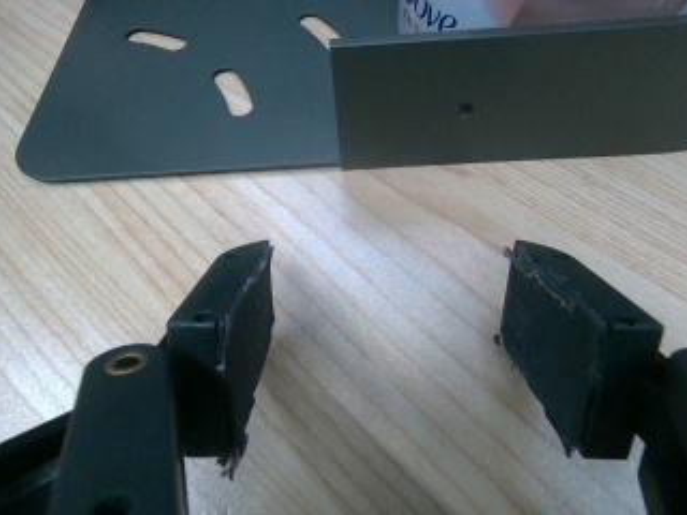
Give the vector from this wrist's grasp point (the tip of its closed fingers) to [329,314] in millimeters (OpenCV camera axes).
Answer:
(-12, 7, 2)

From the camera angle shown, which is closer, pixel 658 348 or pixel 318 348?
pixel 658 348

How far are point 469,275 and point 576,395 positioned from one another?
0.172 ft

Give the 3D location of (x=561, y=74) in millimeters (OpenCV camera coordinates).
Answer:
(51, -43, 109)

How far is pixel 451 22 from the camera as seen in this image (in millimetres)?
118

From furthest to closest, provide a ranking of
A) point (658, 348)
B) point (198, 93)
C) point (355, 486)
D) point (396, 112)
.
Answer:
point (198, 93), point (396, 112), point (355, 486), point (658, 348)

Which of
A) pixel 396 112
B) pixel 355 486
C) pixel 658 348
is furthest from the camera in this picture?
pixel 396 112

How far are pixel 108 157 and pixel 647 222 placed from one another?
0.156m

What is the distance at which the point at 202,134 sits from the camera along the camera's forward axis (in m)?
0.147

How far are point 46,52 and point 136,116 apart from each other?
5.9 cm

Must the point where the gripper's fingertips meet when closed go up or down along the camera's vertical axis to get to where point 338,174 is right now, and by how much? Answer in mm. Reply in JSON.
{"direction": "up", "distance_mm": 31}

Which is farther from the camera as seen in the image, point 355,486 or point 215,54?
point 215,54

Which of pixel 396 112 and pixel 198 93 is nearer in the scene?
pixel 396 112

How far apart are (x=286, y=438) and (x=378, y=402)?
0.070ft

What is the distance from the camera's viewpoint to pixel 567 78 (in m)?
0.110

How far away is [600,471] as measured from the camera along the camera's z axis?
93 mm

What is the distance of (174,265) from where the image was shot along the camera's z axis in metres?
0.124

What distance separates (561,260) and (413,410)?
4.5 centimetres

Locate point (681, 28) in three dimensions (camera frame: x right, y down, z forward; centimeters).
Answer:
(7.3, -4.9, 10.0)

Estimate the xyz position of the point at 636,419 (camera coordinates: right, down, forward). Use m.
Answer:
(0.040, 0.022, 0.064)

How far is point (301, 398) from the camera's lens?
0.343 ft

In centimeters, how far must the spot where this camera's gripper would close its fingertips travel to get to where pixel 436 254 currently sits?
1.9

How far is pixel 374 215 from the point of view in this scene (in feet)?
0.421

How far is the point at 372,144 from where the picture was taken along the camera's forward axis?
0.128 metres

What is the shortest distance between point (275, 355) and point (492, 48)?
0.280ft

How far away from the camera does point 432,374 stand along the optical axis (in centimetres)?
10.5

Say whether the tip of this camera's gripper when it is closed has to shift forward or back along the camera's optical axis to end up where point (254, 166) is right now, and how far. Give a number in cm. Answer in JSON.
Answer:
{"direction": "forward", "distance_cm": 2.6}
